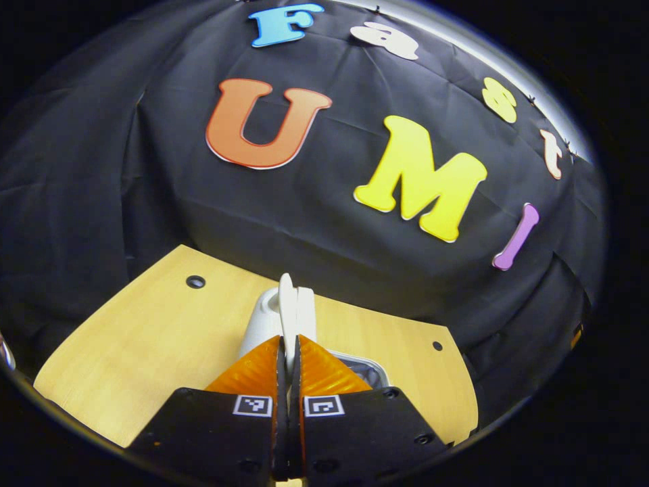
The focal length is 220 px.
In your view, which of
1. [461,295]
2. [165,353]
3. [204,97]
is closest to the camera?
[165,353]

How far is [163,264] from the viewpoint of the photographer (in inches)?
18.50

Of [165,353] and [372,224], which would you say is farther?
[372,224]

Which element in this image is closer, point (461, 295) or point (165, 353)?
point (165, 353)

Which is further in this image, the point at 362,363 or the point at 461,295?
the point at 461,295

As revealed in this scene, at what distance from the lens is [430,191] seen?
51.9 centimetres

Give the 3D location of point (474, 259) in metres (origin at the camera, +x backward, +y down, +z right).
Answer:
(-0.606, 0.059, 0.522)

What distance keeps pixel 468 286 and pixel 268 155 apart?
81.8 cm

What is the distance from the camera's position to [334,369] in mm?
95

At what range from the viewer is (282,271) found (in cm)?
61.3

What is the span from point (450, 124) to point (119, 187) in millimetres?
985

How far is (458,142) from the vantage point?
1.513 ft

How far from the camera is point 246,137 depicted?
1.492 ft

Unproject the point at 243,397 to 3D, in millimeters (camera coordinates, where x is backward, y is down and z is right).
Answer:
(-57, 68, -28)

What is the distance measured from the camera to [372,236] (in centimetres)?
57.0

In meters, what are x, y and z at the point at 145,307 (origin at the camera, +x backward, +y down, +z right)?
(-0.327, 0.162, -0.385)

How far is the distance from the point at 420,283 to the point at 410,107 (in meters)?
0.590

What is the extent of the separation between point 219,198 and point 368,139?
427mm

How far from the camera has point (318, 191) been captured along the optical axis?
0.520 m

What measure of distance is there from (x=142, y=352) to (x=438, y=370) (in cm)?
79.5

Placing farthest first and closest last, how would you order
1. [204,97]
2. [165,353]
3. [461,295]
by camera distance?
[461,295], [204,97], [165,353]

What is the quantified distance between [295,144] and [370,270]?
0.442m

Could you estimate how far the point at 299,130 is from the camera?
1.496ft
